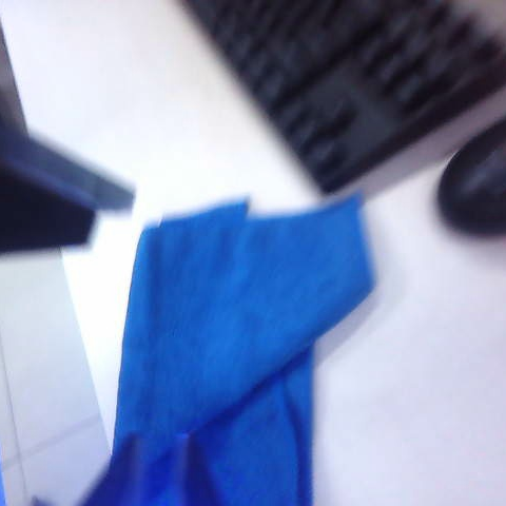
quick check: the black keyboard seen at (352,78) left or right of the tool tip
Right
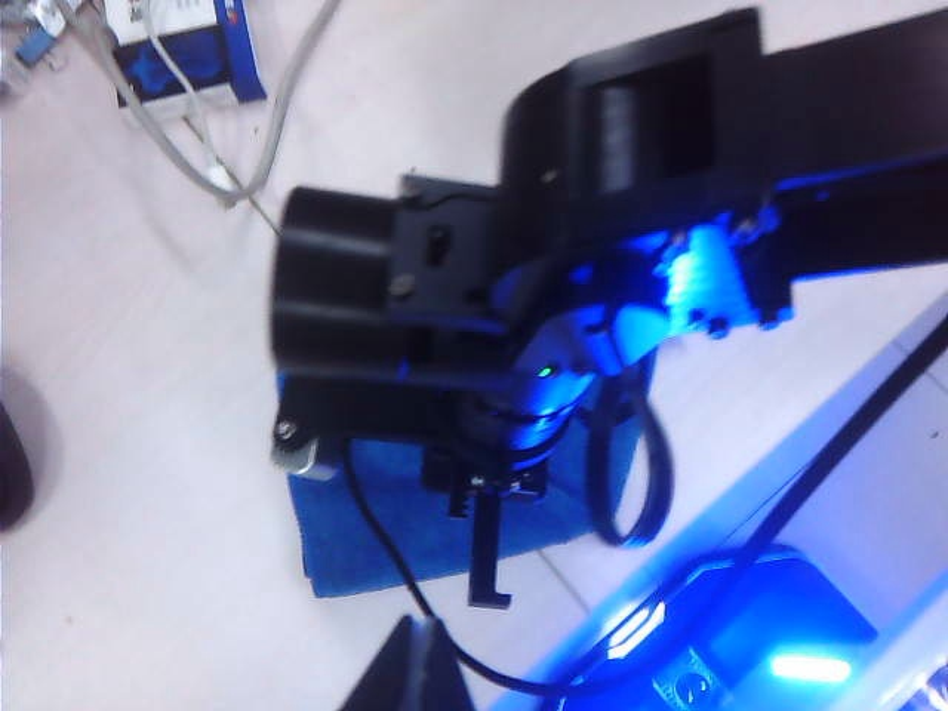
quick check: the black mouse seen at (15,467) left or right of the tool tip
Left
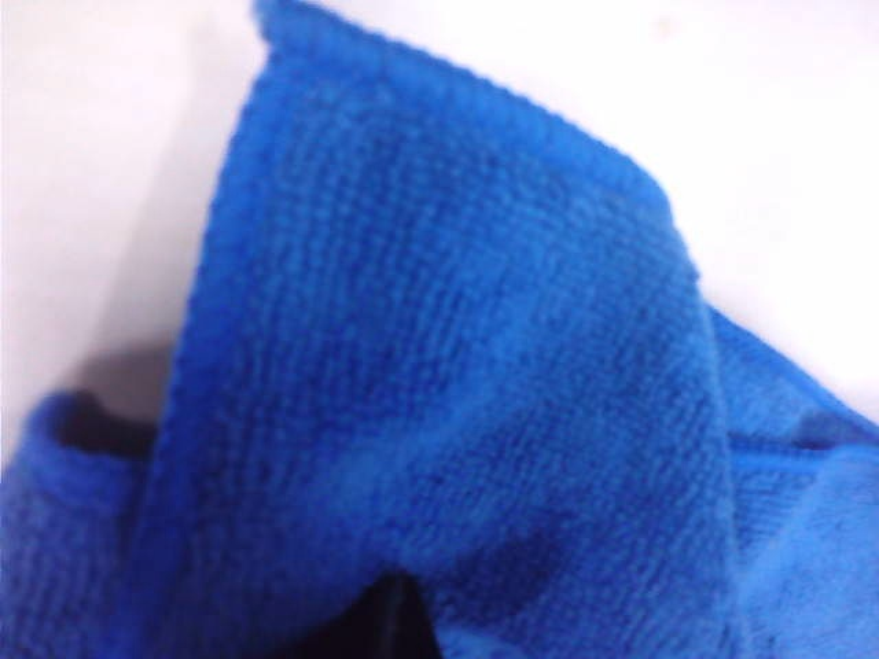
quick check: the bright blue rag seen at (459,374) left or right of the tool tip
Right
